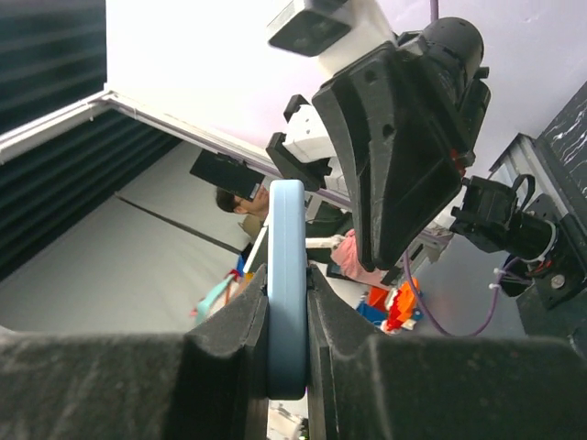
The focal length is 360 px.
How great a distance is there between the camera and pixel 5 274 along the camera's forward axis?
2.65 m

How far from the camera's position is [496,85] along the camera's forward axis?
680 mm

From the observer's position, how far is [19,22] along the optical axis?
197.2 cm

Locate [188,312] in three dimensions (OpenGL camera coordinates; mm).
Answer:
(-866, -727, -2946)

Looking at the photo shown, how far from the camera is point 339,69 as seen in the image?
243 mm

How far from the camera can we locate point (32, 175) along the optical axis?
2.51m

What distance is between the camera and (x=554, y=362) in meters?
0.03

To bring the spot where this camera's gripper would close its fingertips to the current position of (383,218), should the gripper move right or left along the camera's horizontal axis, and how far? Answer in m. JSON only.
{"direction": "right", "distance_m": 0.053}

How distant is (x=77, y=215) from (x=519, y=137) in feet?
11.09

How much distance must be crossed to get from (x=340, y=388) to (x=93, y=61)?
3.11 metres

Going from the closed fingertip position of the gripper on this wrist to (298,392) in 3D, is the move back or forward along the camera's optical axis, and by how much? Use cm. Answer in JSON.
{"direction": "back", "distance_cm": 5.3}

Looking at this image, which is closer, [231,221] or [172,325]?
[172,325]

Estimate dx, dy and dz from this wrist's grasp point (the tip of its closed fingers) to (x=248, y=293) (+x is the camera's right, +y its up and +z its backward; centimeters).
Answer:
(-1.2, -0.1, 4.2)

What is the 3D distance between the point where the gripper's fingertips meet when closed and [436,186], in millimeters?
129

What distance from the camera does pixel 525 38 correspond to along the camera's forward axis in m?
0.62

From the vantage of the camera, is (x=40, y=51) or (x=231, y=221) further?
(x=231, y=221)

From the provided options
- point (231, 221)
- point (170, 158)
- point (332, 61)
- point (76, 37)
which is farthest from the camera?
point (170, 158)

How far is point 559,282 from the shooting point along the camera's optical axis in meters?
0.45

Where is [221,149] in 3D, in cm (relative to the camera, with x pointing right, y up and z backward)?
(-18.0, 18.3, -89.2)

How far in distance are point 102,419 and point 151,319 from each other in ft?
10.18

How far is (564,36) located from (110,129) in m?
3.23

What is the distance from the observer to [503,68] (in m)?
0.66

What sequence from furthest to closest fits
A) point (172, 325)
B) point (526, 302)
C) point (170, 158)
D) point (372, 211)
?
1. point (170, 158)
2. point (172, 325)
3. point (526, 302)
4. point (372, 211)

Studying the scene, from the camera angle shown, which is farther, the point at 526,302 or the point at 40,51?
the point at 40,51

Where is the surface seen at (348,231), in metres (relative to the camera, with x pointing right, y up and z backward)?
(0.250, -0.036, -1.639)

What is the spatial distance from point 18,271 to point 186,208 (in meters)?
1.47

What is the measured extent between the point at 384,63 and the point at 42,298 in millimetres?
3254
